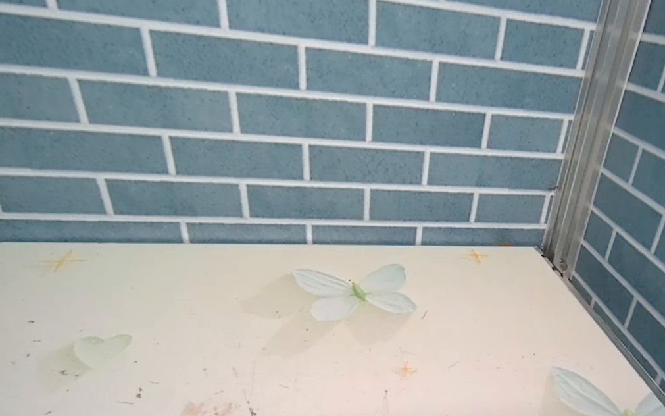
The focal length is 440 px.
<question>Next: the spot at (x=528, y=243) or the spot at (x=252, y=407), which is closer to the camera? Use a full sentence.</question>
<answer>Between the spot at (x=528, y=243) and the spot at (x=252, y=407), the one closer to the camera is the spot at (x=252, y=407).</answer>
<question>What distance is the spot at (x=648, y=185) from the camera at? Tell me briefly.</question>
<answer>The depth of the spot at (x=648, y=185) is 376 mm.</answer>
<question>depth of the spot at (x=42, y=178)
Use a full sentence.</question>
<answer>From the lens, the spot at (x=42, y=178) is about 506 mm away.</answer>
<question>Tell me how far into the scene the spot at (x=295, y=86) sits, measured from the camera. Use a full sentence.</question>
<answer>The camera's distance to the spot at (x=295, y=86) comes out to 464 mm.</answer>
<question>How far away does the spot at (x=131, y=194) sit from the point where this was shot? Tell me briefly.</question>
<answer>The depth of the spot at (x=131, y=194) is 510 mm.</answer>
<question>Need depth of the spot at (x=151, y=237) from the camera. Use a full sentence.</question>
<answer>From the viewpoint of this photo, the spot at (x=151, y=237) is 527 mm away.</answer>
